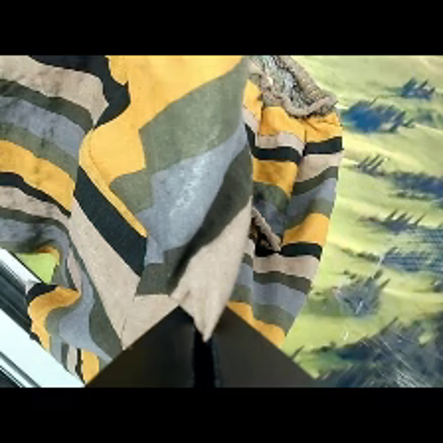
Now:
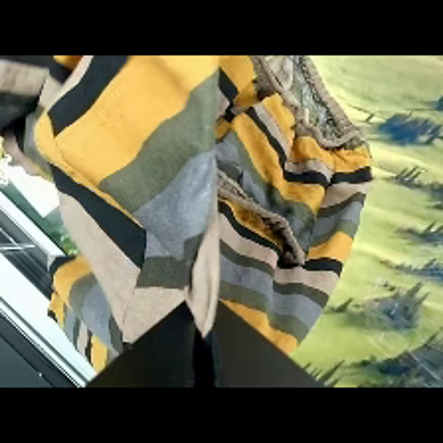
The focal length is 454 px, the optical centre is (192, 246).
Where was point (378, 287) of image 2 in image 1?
[339, 275]
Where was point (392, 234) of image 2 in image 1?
[354, 223]
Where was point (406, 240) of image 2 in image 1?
[367, 228]
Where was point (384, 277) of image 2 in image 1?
[345, 266]
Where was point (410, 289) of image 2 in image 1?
[370, 277]
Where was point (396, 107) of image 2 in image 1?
[360, 94]
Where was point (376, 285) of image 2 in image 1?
[337, 274]
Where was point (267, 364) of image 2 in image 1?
on the gripper
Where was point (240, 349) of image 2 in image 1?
on the gripper
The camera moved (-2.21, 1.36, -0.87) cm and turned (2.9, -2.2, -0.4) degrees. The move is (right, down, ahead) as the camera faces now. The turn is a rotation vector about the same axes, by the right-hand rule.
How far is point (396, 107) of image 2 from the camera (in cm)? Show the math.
Same point in image 1: (360, 94)
Lens distortion: small
Corrected for the turn = (360, 94) rotated by (-2.9, 2.2, 0.4) degrees = (378, 118)
Disparity in x = 378 − 396 = -18 px
Pixels from centre = 378 − 192 = 186 px
Depth = (focal length × move right − pixels from centre × move ahead) / disparity = (454 × (-2.21) − 186 × (-0.87)) / (-18) = (-1003.34 − (-161.82)) / (-18) = -841.52 / (-18) = 46.8 cm
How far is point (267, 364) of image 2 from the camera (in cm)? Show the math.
Same point in image 1: it moves with the camera, so can't triangulate
Estimated depth ≈ 10.8 cm
